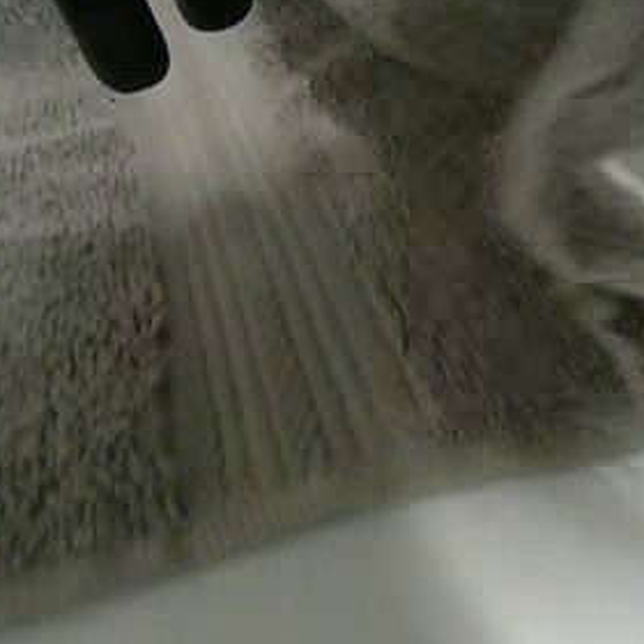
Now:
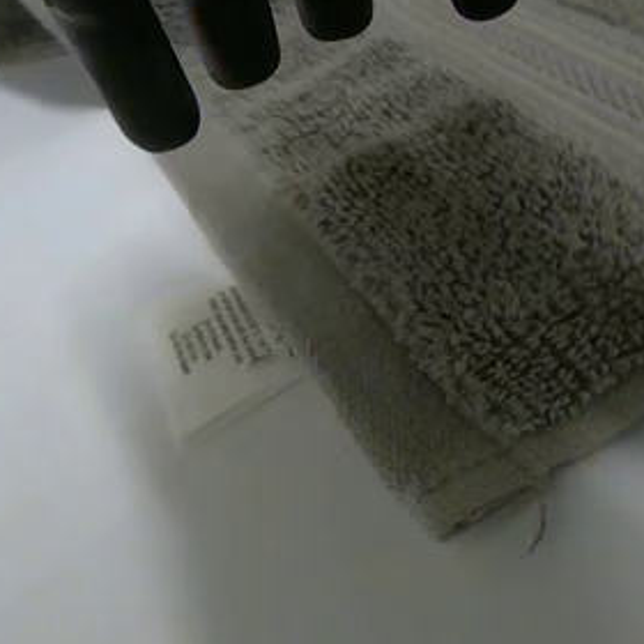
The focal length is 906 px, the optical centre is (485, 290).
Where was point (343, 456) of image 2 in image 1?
out of view
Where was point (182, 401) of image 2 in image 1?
out of view
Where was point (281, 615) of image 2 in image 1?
out of view
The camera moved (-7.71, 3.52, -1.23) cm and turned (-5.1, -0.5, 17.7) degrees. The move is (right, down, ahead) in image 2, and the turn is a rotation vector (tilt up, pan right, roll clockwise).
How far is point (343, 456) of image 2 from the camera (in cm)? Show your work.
Same point in image 1: out of view, so can't triangulate
Depth by eye: about 15.7 cm
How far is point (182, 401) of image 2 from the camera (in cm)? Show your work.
Same point in image 1: out of view, so can't triangulate
Depth by eye: about 17.9 cm
